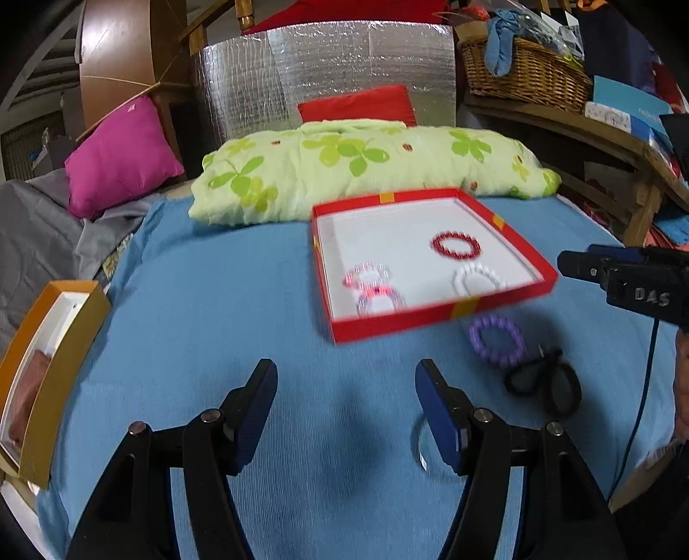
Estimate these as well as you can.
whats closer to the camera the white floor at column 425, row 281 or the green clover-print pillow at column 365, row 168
The white floor.
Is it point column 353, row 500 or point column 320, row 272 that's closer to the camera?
Point column 353, row 500.
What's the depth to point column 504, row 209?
425 mm.
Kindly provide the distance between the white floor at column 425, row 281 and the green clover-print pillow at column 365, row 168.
248 mm.
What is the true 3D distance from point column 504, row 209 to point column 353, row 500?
517 mm.
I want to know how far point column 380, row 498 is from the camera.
141 mm.
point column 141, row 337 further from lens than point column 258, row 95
No.
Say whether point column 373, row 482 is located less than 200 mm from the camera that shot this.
Yes.
